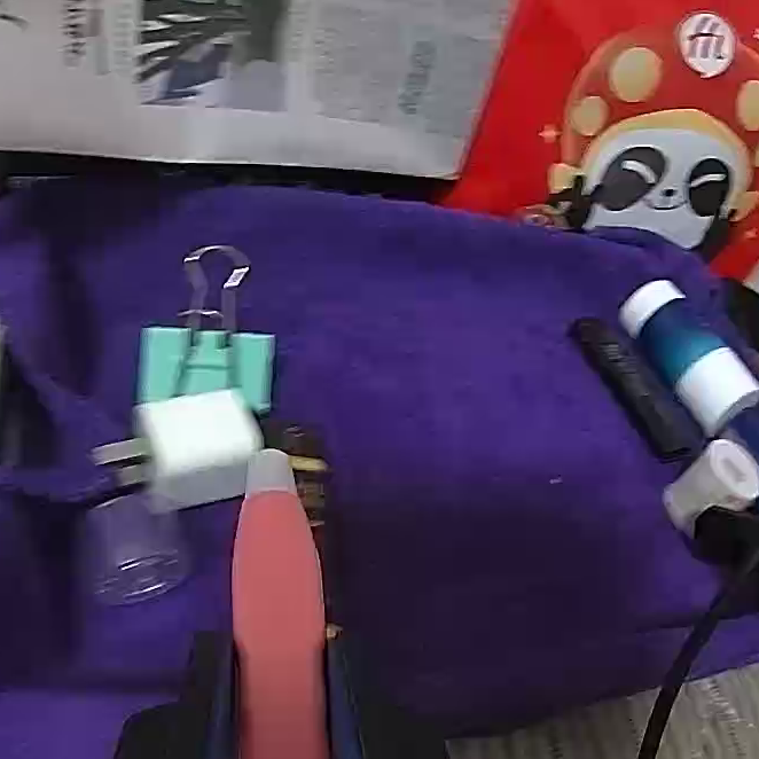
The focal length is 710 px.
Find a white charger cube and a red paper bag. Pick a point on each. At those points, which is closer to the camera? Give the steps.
White charger cube: at (202, 439), depth ≈ 19.3 cm
Red paper bag: at (704, 15), depth ≈ 23.1 cm
Comparison: 19.3 < 23.1
Closer: white charger cube
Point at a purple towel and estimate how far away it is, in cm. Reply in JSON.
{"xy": [514, 574], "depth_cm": 21.8}
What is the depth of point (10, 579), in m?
0.155
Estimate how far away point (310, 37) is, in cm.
23.6
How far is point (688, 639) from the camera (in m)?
0.175
